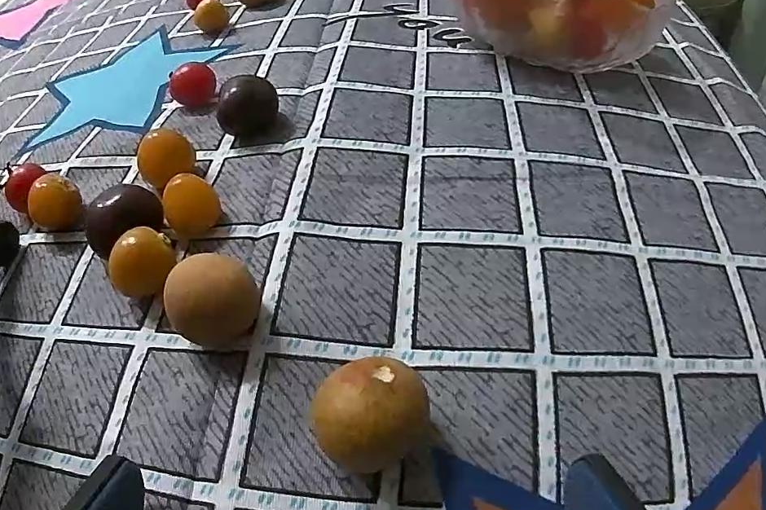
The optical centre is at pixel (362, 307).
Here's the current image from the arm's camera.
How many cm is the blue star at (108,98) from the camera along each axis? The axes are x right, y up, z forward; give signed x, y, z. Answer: (-13.1, 11.9, 23.0)
